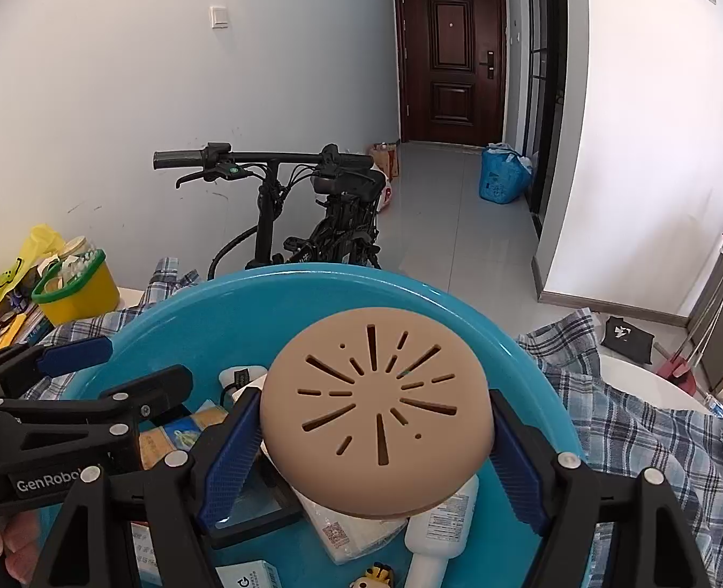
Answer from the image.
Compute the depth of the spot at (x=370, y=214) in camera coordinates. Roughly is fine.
It's roughly 132 centimetres from the lens.
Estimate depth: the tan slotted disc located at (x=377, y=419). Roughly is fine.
Estimated at 9 centimetres.
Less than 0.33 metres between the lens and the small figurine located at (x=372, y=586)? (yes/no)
Yes.
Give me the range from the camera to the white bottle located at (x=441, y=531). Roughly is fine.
I'd estimate 15 centimetres.
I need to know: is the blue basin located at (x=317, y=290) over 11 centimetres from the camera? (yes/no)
Yes.
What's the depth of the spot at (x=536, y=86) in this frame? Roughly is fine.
That's 183 centimetres.
